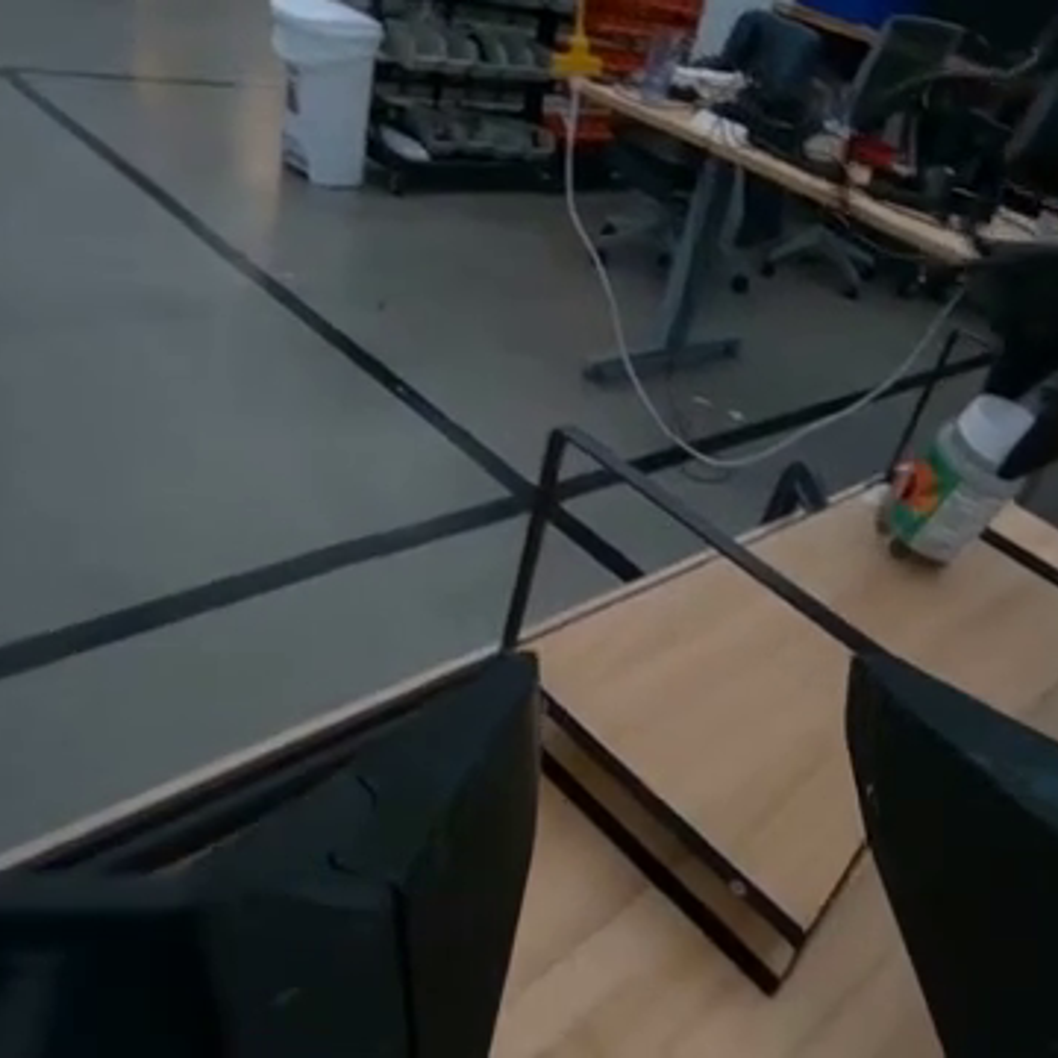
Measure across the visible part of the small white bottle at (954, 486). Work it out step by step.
True size ≈ 12.5 cm
Edge pixels: (896, 545), (1029, 412)
Size in the image = √((1029 − 896)² + (545 − 412)²) = 188 px
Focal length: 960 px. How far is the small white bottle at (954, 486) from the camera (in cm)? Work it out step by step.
Depth = focal length × true size / size in the image = 960 × 12.5 / 188 = 63.8 cm
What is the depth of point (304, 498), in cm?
224.6
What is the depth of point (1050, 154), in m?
0.477
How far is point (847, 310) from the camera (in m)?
4.437
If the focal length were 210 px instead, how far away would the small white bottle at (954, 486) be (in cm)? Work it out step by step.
Depth = focal length × true size / size in the image = 210 × 12.5 / 188 = 14.0 cm
